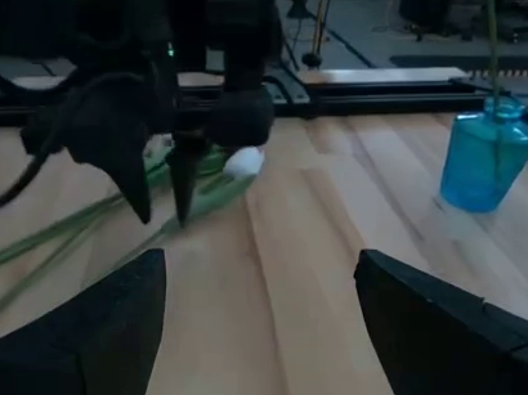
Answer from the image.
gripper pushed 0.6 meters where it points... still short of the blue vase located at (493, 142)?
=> No.
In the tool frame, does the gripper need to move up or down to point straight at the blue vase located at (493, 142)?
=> Down.
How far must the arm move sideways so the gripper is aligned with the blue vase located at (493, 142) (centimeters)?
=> 22 centimeters right.
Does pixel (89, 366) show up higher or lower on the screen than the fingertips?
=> Lower.
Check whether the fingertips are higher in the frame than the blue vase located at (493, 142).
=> No.
